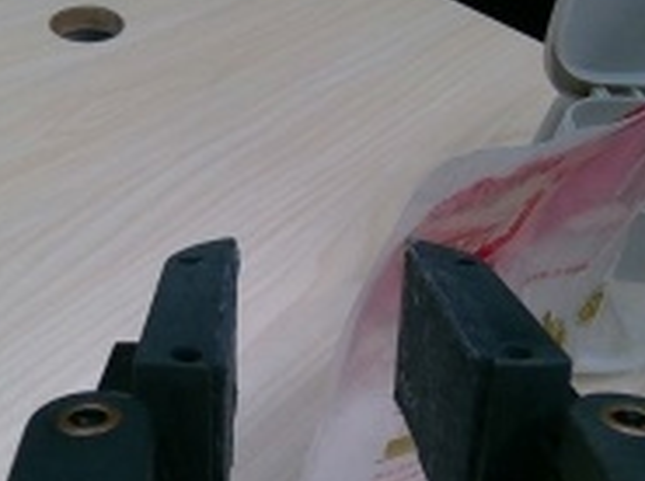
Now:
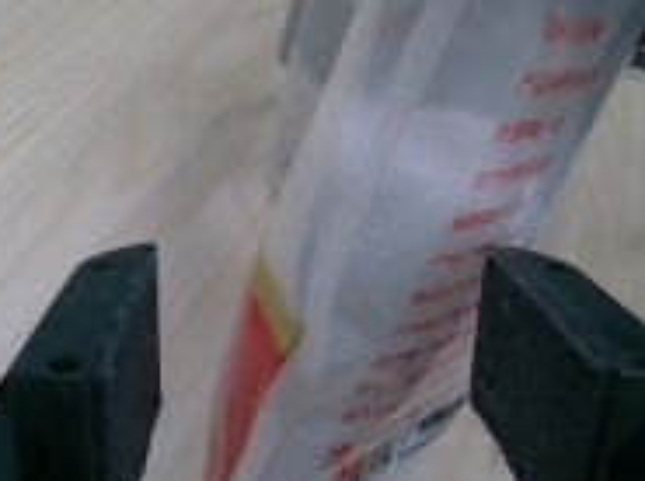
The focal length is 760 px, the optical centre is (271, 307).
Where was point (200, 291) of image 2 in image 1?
hidden
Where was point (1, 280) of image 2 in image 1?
[256, 339]
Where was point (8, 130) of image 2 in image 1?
[276, 215]
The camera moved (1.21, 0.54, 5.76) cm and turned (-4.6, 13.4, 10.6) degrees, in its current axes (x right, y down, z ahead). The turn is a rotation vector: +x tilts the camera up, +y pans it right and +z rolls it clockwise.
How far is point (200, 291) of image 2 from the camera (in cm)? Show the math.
Match in image 1: hidden, so can't triangulate
Estimated depth: about 28.8 cm
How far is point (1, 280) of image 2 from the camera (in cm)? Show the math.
Match in image 1: (256, 339)
Lens distortion: small
With the camera's turn undone = (256, 339) rotated by (4.6, -13.4, -10.6) degrees = (76, 297)
Parallax in x = 76 - 1 = 75 px
Pixels from centre = 76 - 271 = -195 px
Depth = (focal length * move right - pixels from centre * move ahead) / parallax = (760 * 1.21 - (-195) * 5.76) / 75 = (919.6 - (-1123.2)) / 75 = 2042.8 / 75 = 27.2 cm
